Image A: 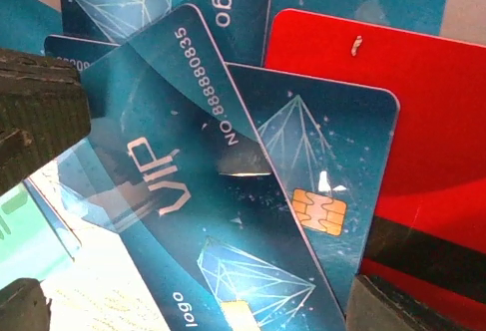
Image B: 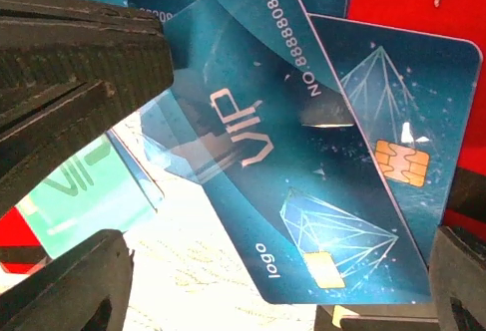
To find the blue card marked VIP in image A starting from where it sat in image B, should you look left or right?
Left.
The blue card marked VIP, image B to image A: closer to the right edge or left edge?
Left edge.
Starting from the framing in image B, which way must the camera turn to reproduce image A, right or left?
Right.
